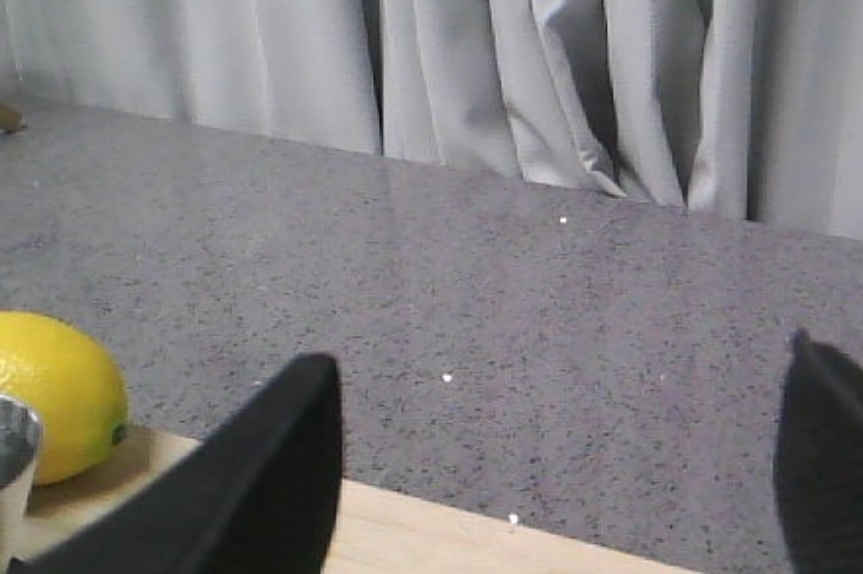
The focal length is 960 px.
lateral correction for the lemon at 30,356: Left.
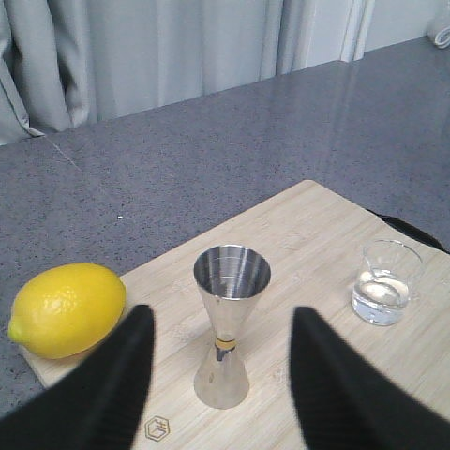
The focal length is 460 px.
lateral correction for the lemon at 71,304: Left.
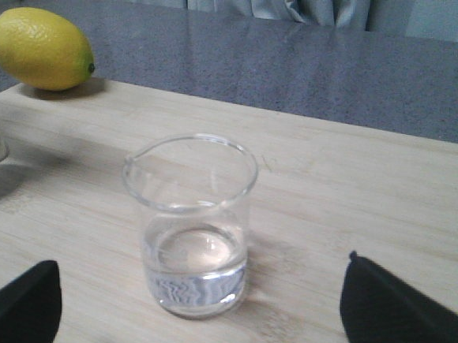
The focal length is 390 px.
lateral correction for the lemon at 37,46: Left.
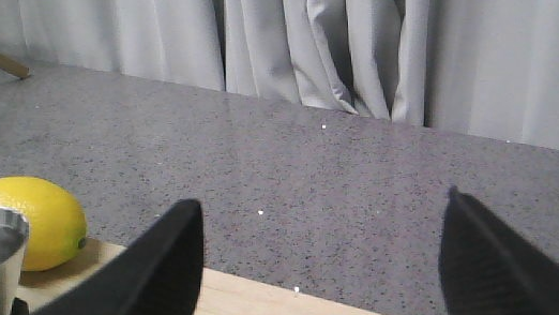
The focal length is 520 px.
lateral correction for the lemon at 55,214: Left.
